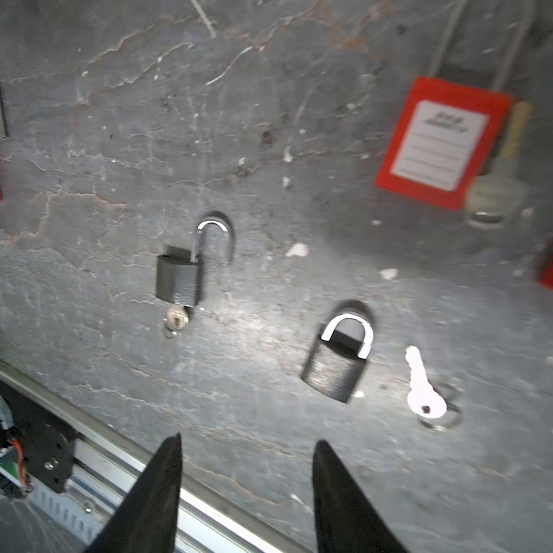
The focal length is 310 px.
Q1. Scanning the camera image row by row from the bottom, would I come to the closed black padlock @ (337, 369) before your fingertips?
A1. no

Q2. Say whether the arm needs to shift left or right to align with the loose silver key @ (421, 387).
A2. right

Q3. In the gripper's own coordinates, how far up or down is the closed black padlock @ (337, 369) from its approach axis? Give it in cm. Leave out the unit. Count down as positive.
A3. 3.8

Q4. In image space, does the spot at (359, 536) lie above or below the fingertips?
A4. below

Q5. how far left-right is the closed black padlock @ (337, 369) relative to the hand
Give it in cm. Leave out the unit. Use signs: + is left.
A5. -5.5

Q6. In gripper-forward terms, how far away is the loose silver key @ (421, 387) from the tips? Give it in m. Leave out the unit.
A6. 0.068

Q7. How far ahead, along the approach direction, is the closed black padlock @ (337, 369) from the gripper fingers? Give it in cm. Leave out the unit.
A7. 7.6

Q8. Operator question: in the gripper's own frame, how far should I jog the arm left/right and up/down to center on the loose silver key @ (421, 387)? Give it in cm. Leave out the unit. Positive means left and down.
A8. [-10.1, 4.5]

